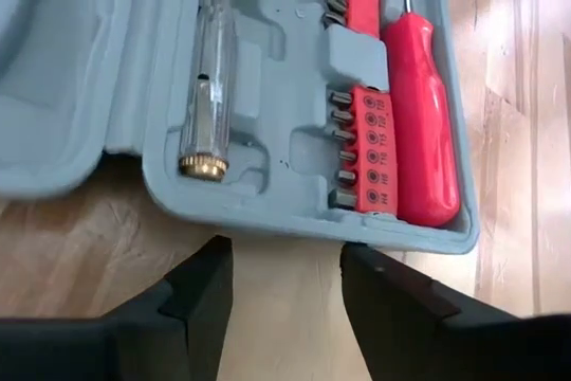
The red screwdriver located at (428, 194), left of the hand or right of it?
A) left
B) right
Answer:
B
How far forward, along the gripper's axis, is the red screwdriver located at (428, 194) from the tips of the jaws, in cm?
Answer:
0.8 centimeters
